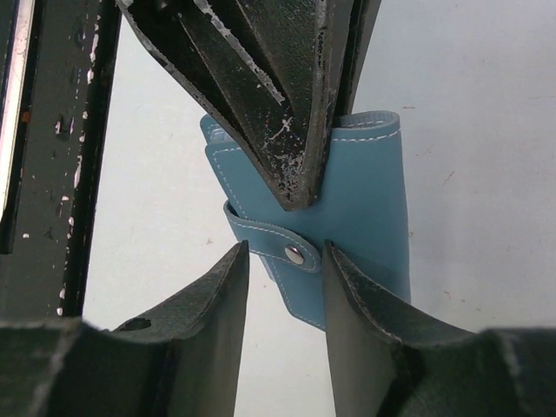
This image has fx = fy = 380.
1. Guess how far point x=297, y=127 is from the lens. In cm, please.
11.1 cm from the camera.
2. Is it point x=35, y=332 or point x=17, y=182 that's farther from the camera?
That's point x=17, y=182.
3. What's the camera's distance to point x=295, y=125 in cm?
Depth: 11.1 cm.
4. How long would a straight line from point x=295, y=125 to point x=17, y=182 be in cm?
Roughly 26.5 cm in a straight line.
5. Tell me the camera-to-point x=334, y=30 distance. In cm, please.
Roughly 9.0 cm.
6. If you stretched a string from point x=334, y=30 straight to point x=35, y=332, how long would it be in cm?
I'd say 8.6 cm.
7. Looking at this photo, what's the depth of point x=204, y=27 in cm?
10.9 cm from the camera.
